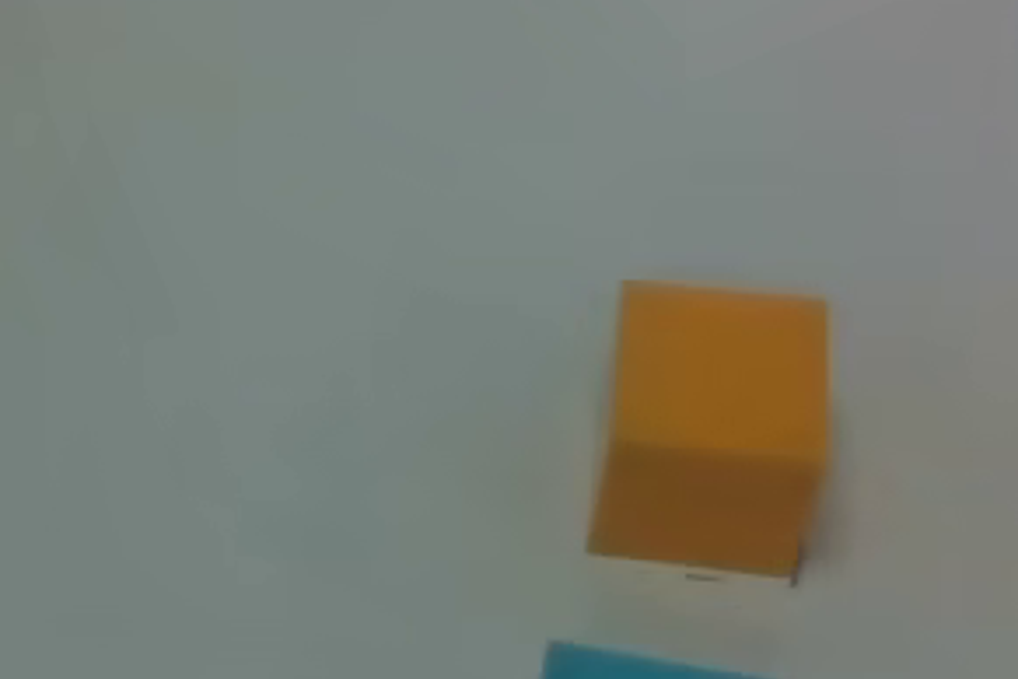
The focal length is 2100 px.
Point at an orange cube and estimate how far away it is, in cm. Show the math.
Location: (715, 460)
Edges: (699, 566), (733, 292)
Size in the image = sqrt((733 - 699)**2 + (566 - 292)**2) = 276 px
True size ~ 5.4 cm
Distance = focal length * true size / size in the image = 2100 * 5.4 / 276 = 41.1 cm
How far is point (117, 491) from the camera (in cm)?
43.3
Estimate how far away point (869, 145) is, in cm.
48.9
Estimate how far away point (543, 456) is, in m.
0.44
